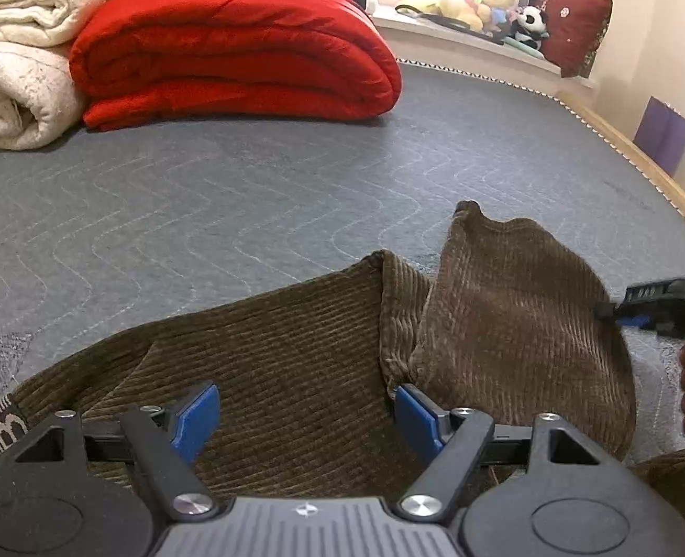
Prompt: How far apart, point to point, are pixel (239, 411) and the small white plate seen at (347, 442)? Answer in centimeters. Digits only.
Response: Not visible.

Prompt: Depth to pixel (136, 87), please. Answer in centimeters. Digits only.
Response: 53.2

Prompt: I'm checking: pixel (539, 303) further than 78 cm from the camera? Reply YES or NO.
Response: NO.

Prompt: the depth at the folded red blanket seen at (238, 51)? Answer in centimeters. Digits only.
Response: 51.6

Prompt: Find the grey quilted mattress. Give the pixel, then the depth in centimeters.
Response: (217, 208), 43.4 cm

